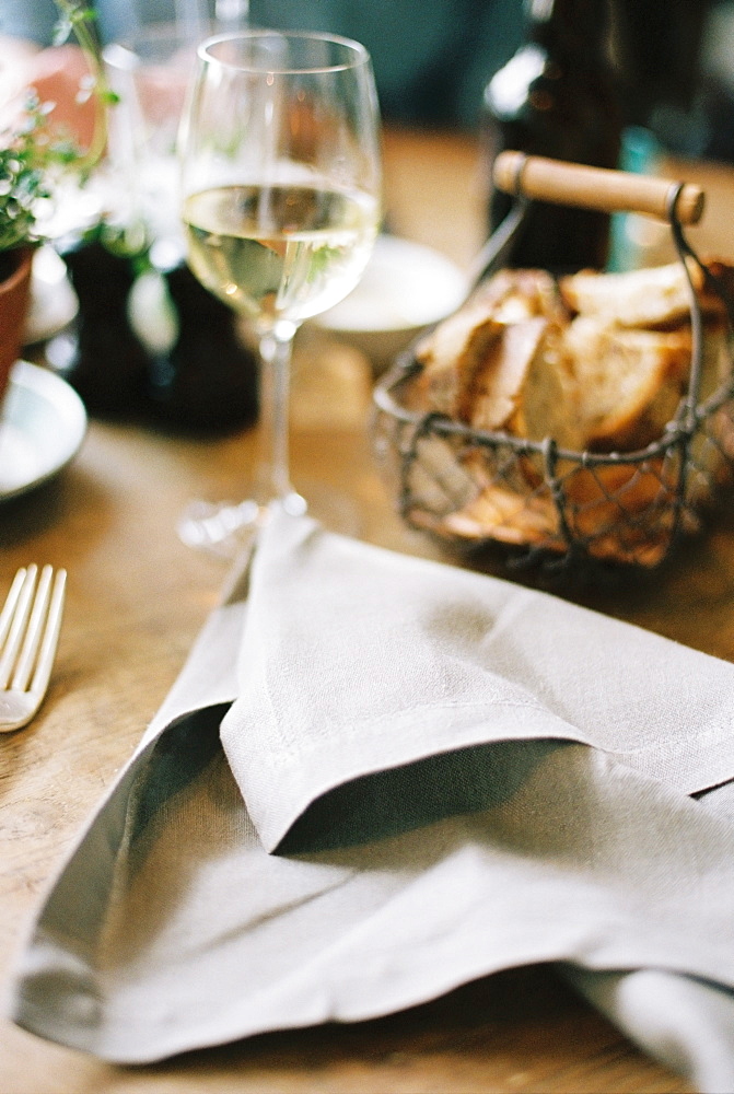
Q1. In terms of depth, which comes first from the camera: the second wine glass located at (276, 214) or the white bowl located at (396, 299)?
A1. the second wine glass

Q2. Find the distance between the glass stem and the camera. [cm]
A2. 62.4 cm

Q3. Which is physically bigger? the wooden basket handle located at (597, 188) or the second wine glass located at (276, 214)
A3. the second wine glass

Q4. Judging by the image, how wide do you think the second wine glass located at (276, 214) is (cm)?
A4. 7.6 cm

